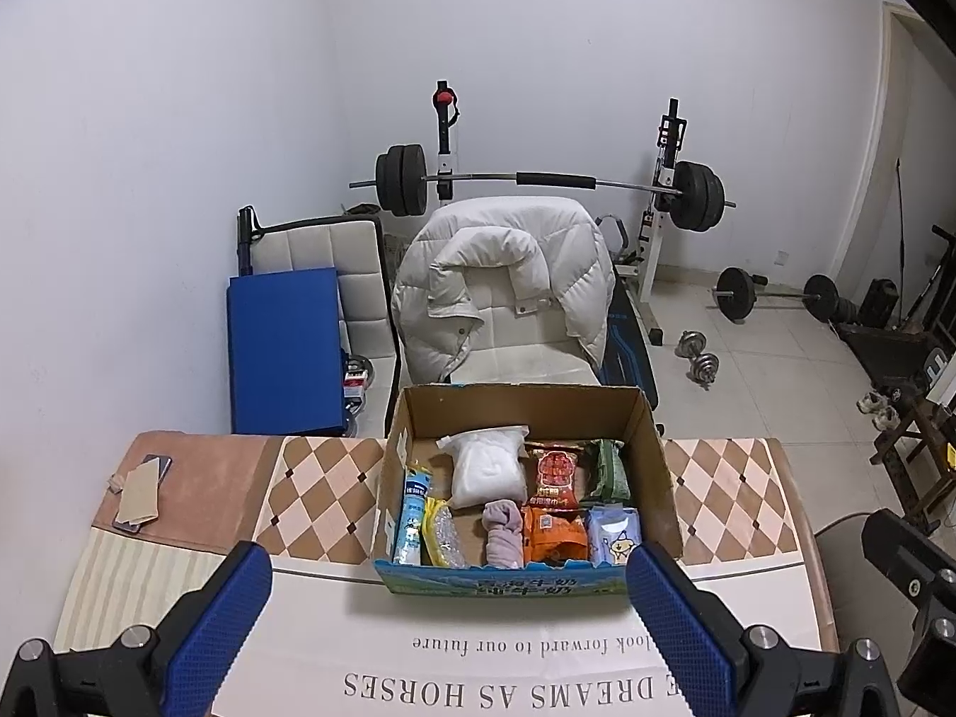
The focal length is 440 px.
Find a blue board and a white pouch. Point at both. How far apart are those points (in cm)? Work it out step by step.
Blue board: at (286, 371), depth ≈ 100.3 cm
White pouch: at (487, 467), depth ≈ 52.8 cm
Gap across the image ≈ 46.9 cm
Depth gap = 100.3 - 52.8 = 47.5 cm
Distance = √(gap across the image² + depth gap²) = √(46.9² + 47.5²) = 66.8 cm
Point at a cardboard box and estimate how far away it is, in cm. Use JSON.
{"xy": [428, 413], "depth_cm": 58.9}
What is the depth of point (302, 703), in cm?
39.8
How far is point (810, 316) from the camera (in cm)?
193.3
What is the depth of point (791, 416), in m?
1.456
